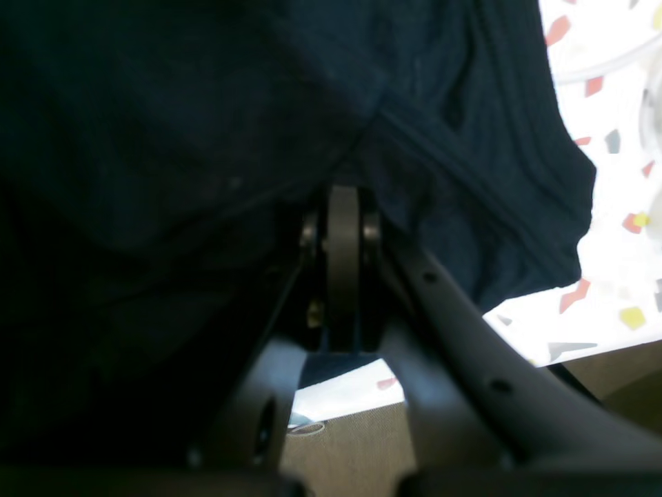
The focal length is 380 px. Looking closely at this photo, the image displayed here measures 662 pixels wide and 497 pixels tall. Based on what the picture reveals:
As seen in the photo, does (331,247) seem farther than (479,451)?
Yes

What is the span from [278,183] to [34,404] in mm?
130

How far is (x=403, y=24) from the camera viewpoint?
0.13m

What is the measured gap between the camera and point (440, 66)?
0.13m

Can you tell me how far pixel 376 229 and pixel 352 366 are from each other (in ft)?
0.28

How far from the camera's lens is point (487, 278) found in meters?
0.16

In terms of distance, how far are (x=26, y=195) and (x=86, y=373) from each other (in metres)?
0.07

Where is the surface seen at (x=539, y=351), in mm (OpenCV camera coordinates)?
(99, 48, 174)

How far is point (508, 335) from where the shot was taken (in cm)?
16.9

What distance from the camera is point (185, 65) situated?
123mm

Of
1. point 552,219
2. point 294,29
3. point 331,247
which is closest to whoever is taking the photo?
point 331,247

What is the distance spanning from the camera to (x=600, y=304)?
0.17 m

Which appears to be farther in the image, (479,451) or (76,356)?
(76,356)

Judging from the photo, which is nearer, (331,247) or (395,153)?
(331,247)

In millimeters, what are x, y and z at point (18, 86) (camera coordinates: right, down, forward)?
(-97, -50, 121)

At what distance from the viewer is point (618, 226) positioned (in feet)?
0.53

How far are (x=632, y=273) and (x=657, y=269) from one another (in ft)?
0.04

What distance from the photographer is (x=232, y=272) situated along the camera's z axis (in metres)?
0.15

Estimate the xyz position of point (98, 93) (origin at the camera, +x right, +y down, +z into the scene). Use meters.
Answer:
(-0.074, -0.049, 0.124)

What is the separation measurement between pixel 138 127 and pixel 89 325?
7.7 centimetres

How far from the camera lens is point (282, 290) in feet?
0.27

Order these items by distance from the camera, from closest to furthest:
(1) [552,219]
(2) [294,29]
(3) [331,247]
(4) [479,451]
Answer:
1. (4) [479,451]
2. (3) [331,247]
3. (2) [294,29]
4. (1) [552,219]

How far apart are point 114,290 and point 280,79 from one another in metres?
0.10
